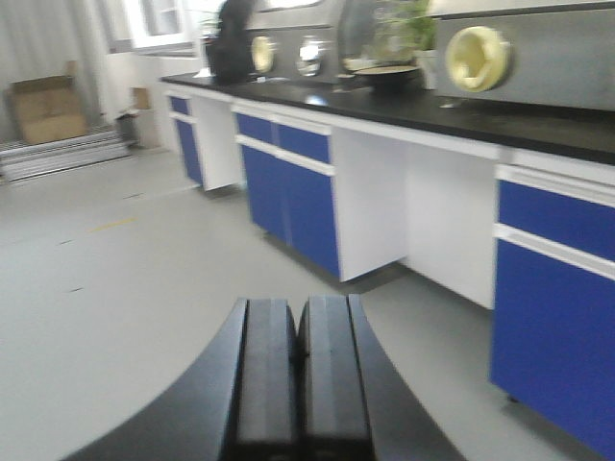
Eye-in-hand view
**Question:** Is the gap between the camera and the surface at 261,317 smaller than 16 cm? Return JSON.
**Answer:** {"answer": true}

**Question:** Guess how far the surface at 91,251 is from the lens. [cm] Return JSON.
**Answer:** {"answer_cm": 250.0}

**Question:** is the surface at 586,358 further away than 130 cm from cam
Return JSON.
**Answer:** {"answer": false}

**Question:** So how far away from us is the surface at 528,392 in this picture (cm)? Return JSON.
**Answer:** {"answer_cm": 116.2}

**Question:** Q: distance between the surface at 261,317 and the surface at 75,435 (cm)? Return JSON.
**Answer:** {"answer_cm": 151.0}

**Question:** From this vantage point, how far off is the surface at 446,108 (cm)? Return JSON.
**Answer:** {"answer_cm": 129.3}

